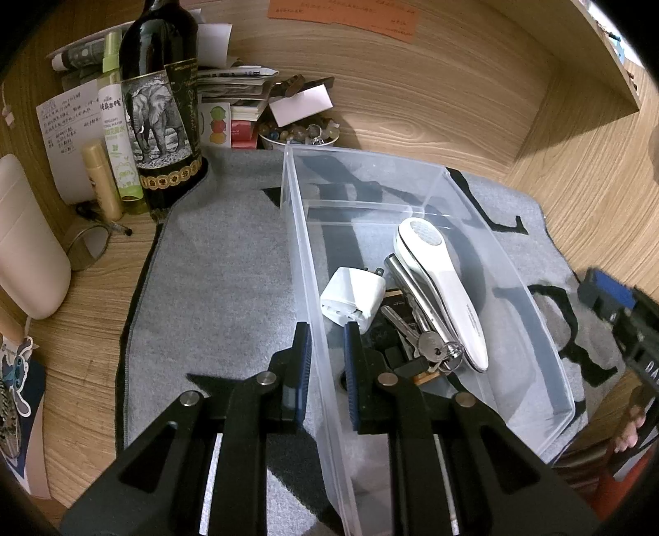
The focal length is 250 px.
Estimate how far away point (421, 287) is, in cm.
20.0
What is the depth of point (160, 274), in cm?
17.9
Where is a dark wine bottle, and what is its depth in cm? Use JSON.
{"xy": [160, 107], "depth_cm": 13.3}
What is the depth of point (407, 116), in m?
0.352
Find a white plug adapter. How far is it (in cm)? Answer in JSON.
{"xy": [352, 299], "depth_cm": 15.8}
